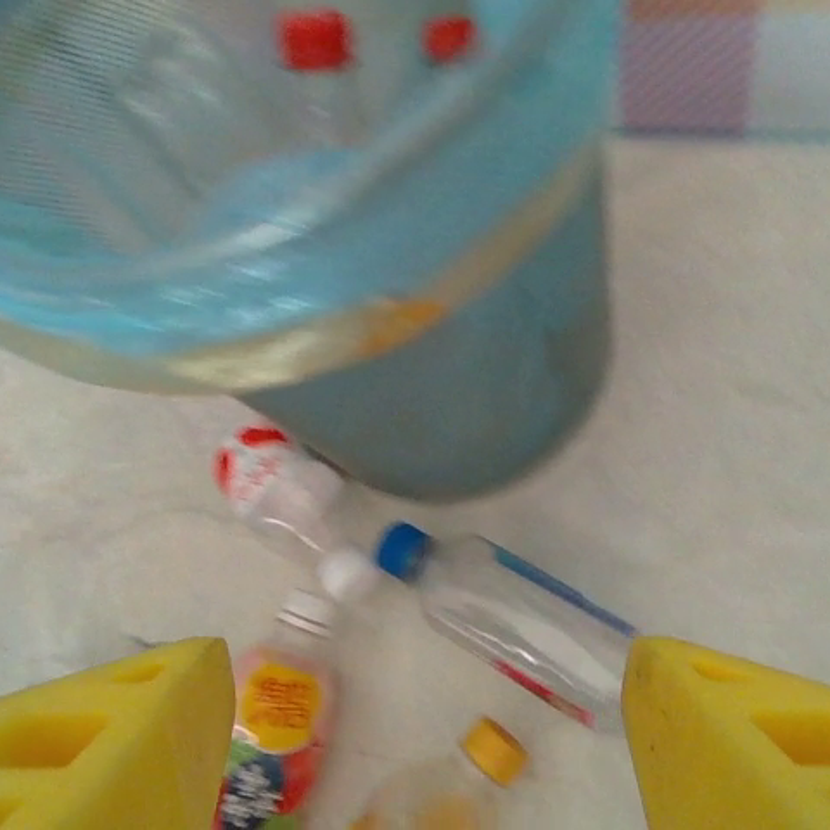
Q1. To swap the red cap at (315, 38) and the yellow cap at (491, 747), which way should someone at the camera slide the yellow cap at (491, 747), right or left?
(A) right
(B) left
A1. (B) left

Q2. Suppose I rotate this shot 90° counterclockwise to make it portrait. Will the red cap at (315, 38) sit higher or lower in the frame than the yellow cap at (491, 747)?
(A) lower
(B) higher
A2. (A) lower

